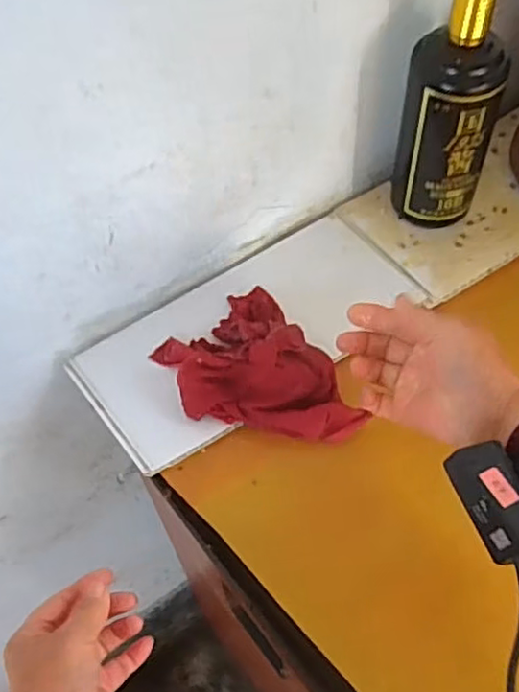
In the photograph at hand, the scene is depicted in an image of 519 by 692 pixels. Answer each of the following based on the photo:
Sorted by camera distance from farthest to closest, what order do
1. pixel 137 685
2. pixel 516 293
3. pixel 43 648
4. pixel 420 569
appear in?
pixel 137 685, pixel 516 293, pixel 420 569, pixel 43 648

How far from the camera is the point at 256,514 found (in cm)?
48.8

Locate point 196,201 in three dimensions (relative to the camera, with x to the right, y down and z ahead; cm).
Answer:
(-5.1, -11.2, 57.0)

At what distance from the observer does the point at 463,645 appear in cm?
42.2

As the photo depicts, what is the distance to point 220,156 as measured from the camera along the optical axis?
21.81 inches

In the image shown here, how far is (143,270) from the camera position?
578 millimetres

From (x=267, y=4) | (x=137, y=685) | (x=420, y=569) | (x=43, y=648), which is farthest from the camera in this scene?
(x=137, y=685)

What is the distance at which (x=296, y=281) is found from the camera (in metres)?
0.643

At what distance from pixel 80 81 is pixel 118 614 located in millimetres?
357

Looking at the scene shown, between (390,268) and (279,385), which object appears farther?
(390,268)

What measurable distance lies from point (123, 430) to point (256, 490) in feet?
0.398

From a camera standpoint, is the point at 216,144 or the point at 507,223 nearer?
the point at 216,144

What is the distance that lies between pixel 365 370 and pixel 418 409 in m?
0.052

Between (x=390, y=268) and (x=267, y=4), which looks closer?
(x=267, y=4)

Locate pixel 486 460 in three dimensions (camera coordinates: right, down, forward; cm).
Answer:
(13.6, 6.9, 36.9)

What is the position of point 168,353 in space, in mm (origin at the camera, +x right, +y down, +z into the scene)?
(-78, 11, 570)

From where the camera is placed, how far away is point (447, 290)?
611 mm

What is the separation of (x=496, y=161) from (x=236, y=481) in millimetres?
431

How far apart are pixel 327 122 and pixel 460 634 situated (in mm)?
441

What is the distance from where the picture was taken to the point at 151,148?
0.510 metres

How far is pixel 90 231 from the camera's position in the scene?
0.521 m

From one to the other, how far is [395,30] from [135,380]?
36.6 centimetres

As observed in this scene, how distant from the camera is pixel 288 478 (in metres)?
0.509
